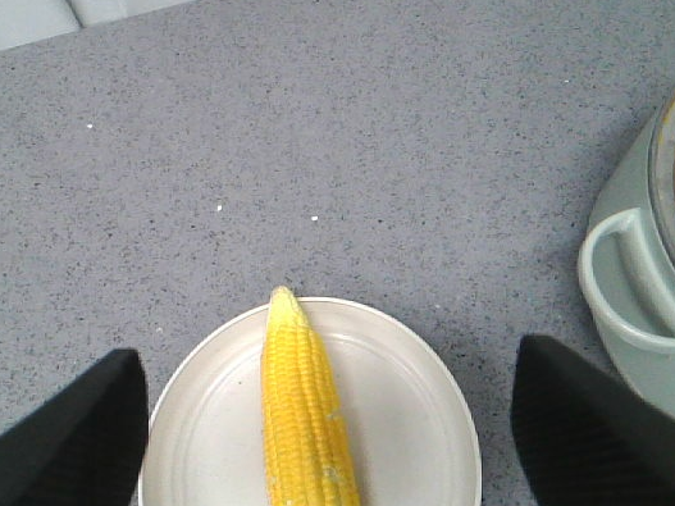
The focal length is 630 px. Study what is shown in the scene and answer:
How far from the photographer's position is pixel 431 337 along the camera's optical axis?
42.3 cm

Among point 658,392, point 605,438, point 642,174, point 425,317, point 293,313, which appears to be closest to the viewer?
point 605,438

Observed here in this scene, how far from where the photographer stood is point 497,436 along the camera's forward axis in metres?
0.39

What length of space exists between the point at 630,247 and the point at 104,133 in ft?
1.31

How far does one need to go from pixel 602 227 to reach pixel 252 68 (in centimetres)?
33.2

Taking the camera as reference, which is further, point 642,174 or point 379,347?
point 379,347

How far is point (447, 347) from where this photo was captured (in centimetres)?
41.9

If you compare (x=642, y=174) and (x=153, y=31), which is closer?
(x=642, y=174)

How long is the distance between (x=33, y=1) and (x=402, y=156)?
341mm

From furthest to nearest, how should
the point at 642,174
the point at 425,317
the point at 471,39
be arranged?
1. the point at 471,39
2. the point at 425,317
3. the point at 642,174

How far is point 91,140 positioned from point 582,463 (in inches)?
19.57

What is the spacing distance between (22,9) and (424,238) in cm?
39.4

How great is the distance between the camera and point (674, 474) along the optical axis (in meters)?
0.08

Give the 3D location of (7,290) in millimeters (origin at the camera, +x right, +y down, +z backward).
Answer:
(-238, 27, -461)

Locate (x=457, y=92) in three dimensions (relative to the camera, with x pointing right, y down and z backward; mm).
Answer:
(96, -128, -506)

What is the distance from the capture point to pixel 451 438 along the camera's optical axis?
1.247 ft

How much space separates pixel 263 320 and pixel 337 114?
0.19m

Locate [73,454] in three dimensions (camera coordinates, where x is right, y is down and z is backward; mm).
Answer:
(-34, 26, -82)

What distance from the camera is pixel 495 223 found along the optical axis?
45.3 centimetres

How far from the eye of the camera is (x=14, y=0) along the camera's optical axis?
1.726ft

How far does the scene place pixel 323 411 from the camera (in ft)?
1.19

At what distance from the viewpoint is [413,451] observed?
387 mm

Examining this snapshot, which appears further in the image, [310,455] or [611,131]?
[611,131]
